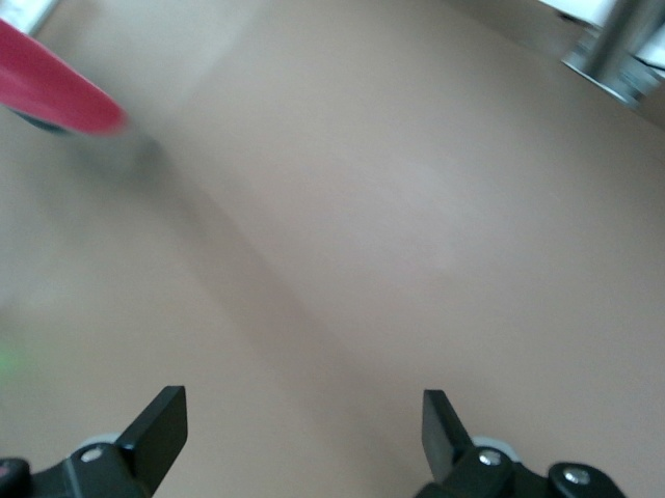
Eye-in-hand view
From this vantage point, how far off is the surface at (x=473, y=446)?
Roughly 11.7 cm.

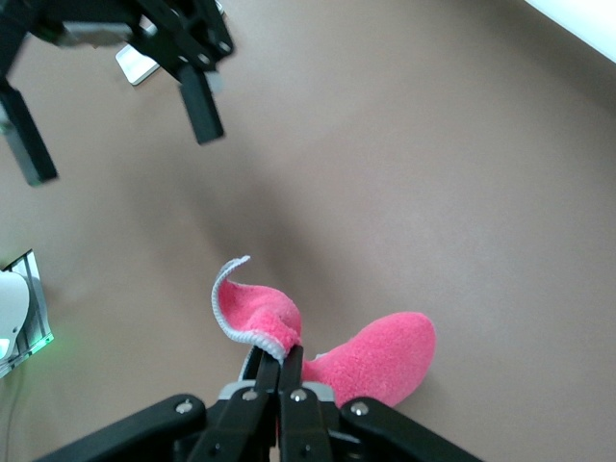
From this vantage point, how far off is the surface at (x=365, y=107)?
Roughly 58.6 cm.

